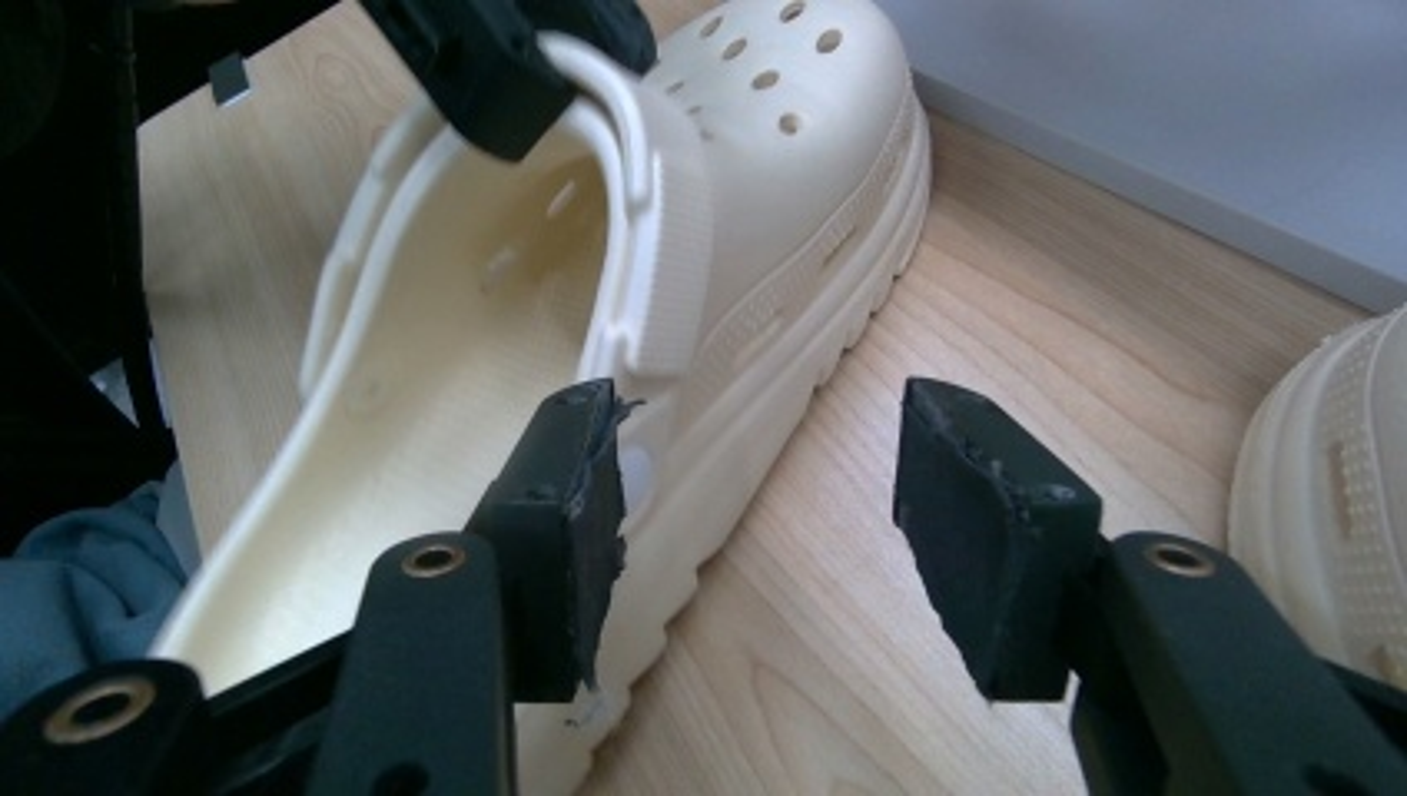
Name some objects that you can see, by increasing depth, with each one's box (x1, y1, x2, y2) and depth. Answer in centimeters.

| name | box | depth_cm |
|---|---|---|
| cream clog shoe | [1231, 308, 1407, 690] | 13.4 |
| cream clog shoe | [153, 0, 929, 793] | 14.1 |

